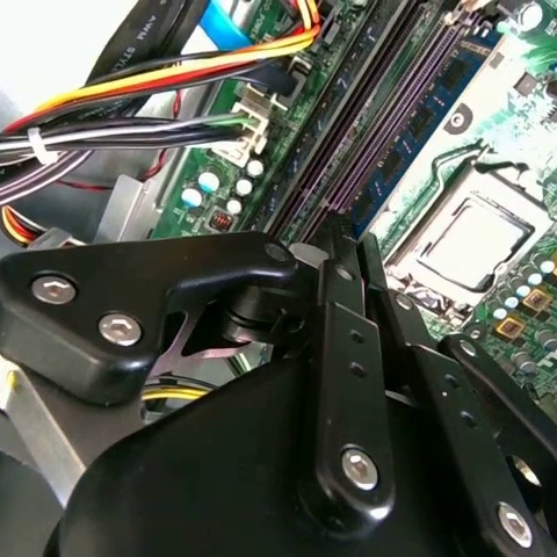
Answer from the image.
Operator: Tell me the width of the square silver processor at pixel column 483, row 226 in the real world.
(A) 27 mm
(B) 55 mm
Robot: B
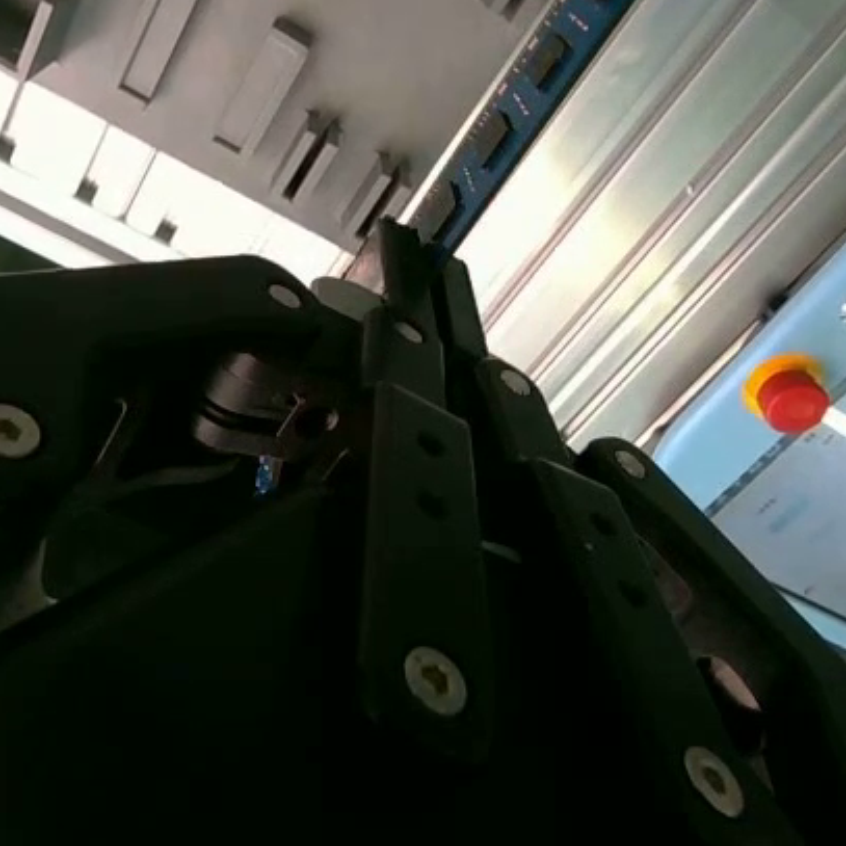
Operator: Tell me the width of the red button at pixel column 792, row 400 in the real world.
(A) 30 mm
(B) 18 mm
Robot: A
